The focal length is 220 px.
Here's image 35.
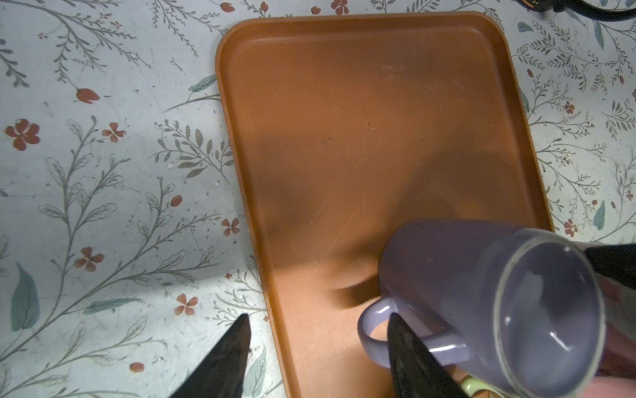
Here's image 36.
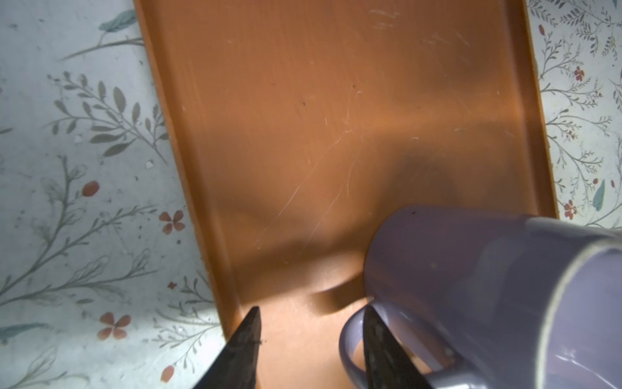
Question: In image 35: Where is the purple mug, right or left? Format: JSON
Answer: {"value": "right"}

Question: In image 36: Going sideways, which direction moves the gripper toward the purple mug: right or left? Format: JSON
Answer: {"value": "right"}

